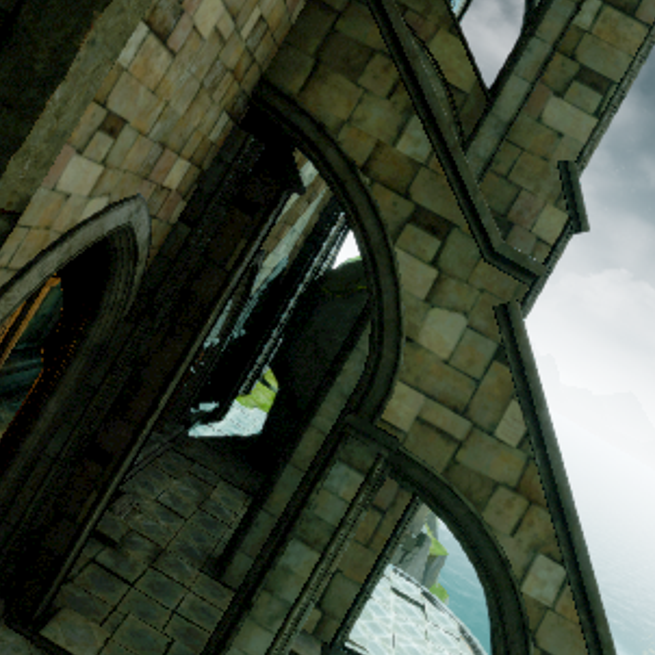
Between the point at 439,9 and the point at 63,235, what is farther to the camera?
the point at 439,9

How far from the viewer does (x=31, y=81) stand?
5234mm

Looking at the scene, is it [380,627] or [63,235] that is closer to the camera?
[63,235]

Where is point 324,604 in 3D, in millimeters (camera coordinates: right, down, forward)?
(14, 5073, 13818)

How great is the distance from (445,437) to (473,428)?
0.39 m

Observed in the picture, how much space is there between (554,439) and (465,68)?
7643mm

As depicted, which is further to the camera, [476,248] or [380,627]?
[380,627]

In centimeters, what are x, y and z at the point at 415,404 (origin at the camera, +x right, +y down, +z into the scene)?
(118, 96, 922)

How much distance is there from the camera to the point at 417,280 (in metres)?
9.11

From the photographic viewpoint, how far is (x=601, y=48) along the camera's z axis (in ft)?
41.6

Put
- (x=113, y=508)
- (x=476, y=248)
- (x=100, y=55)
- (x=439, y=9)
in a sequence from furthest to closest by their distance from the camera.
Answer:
(x=113, y=508) > (x=439, y=9) > (x=476, y=248) > (x=100, y=55)

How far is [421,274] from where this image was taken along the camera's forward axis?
9099 millimetres

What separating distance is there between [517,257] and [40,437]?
663cm

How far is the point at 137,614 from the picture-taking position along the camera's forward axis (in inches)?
460

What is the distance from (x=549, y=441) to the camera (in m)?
8.99

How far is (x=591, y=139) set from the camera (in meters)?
12.7

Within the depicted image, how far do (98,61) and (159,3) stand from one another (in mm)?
748

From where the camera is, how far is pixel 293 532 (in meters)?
9.32

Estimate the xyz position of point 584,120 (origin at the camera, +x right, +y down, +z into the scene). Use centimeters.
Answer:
(505, -405, 1281)

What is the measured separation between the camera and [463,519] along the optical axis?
30.5ft

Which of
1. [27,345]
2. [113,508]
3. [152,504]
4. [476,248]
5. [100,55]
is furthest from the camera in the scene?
[27,345]

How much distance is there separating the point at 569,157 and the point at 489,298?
5465mm

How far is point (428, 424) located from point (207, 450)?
1167 centimetres
